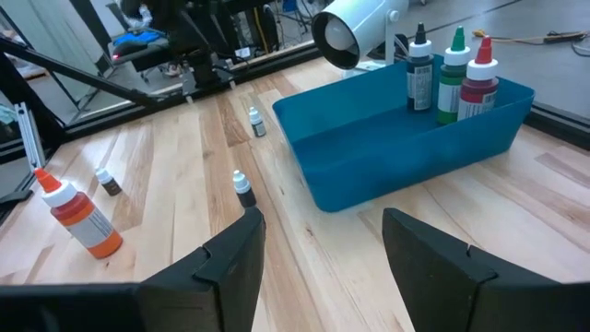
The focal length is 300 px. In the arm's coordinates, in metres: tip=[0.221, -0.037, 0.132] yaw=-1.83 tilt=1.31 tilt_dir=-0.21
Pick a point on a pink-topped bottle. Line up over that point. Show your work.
Pink-topped bottle: at (480, 83)
Going straight down, the gripper lands: below the picture
Offset right in the picture ≈ 0.175 m
Offset up in the picture ≈ 0.227 m
Picture right, in the arm's axes = (cos(yaw), sin(yaw)) = (cos(-1.83), sin(-1.83)) = (-0.256, -0.967)
Picture up, in the arm's axes = (-sin(yaw), cos(yaw)) = (0.967, -0.256)
Move = offset right * picture right + offset up * picture up = 0.175 * (-0.256, -0.967) + 0.227 * (0.967, -0.256) = (0.175, -0.227) m
Target = tip + move = (0.221, -0.037) + (0.175, -0.227) = (0.396, -0.264) m
Length of the move = sqrt(0.175^2 + (-0.227)^2) = 0.287 m
Lined up before moving (within 0.02 m)? 0.287 >= 0.02, so no
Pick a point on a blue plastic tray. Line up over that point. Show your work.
Blue plastic tray: at (375, 132)
Going straight down, the gripper lands: below the picture
Offset right in the picture ≈ 0.078 m
Offset up in the picture ≈ 0.302 m
Picture right, in the arm's axes = (cos(yaw), sin(yaw)) = (cos(-1.83), sin(-1.83)) = (-0.256, -0.967)
Picture up, in the arm's axes = (-sin(yaw), cos(yaw)) = (0.967, -0.256)
Move = offset right * picture right + offset up * picture up = 0.078 * (-0.256, -0.967) + 0.302 * (0.967, -0.256) = (0.272, -0.153) m
Target = tip + move = (0.221, -0.037) + (0.272, -0.153) = (0.493, -0.190) m
Length of the move = sqrt(0.272^2 + (-0.153)^2) = 0.312 m
Lined up before moving (within 0.02 m)? 0.312 >= 0.02, so no
